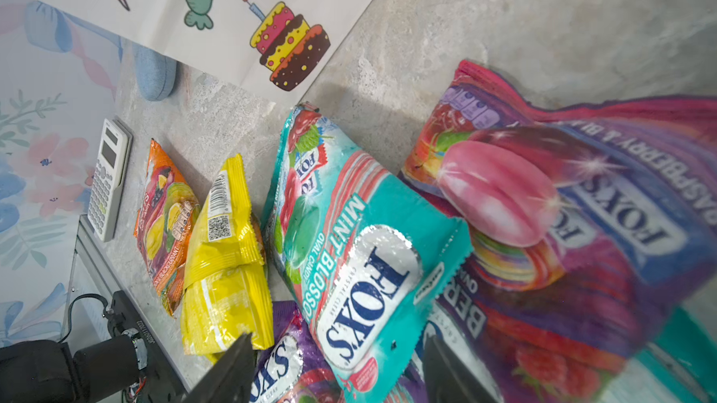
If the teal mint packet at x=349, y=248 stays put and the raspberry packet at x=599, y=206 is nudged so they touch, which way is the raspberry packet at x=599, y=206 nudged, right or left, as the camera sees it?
left

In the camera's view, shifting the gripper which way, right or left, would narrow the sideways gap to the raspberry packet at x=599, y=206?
right

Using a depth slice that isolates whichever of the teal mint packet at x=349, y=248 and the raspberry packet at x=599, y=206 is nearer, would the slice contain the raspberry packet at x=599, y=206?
yes

